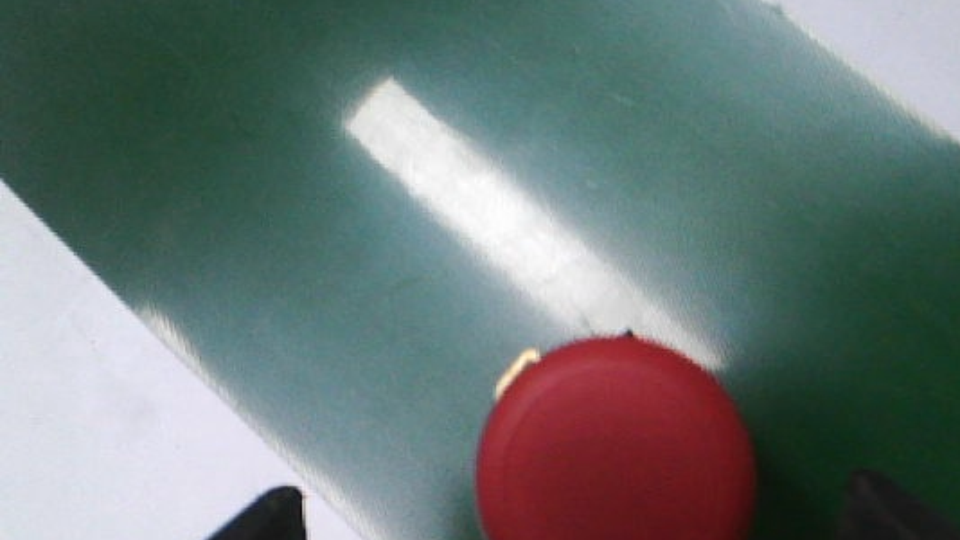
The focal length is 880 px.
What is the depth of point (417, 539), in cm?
19.6
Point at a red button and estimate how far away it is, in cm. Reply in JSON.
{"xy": [617, 463], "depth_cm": 13.1}
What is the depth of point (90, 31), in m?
0.22
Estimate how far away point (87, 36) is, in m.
0.22
